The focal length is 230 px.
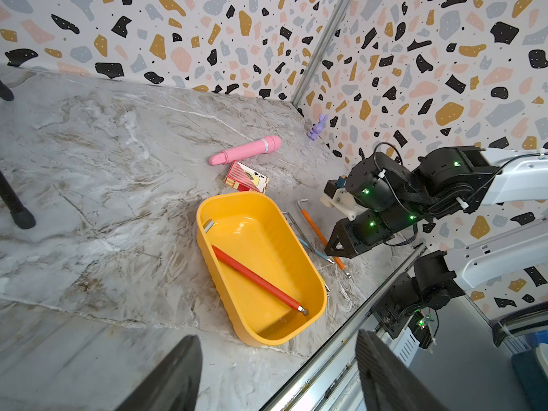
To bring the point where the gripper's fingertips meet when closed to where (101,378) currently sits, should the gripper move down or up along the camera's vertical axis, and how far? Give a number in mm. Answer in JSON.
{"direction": "down", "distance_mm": 128}

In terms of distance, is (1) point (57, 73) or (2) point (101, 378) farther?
(1) point (57, 73)

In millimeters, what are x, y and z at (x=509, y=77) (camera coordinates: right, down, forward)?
(574, -292, 547)

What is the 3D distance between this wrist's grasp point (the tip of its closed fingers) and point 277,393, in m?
0.30

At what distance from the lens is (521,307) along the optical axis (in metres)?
0.62

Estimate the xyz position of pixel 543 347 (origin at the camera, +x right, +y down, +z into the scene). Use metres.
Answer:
(0.692, 0.339, 0.557)

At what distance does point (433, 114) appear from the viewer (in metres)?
0.67

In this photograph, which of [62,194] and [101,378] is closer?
[101,378]

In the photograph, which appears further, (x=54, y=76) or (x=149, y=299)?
(x=54, y=76)

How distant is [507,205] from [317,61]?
0.74 m

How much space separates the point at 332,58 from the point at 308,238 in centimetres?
66.3

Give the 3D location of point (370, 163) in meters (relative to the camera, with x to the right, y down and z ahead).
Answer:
(0.137, -0.055, 0.323)

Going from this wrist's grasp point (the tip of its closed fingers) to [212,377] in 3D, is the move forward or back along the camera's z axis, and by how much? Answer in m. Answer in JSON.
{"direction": "forward", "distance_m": 0.206}

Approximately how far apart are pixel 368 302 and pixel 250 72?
719 millimetres

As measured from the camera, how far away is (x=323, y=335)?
405 millimetres

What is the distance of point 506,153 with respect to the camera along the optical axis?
0.973ft

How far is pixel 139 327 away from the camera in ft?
0.98

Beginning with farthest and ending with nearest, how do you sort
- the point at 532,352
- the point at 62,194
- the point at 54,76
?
the point at 532,352, the point at 54,76, the point at 62,194

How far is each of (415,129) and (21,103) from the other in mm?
931

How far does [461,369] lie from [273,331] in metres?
0.48

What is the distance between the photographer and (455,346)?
541 mm

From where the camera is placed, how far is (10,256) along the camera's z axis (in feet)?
0.93

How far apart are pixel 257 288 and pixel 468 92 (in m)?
0.72

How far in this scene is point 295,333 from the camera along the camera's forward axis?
32.4 centimetres

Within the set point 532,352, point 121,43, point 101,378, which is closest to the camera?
point 101,378

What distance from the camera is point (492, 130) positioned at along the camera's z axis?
588 mm

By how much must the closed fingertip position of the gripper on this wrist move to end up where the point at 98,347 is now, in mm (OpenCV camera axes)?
(-208, 104, 176)
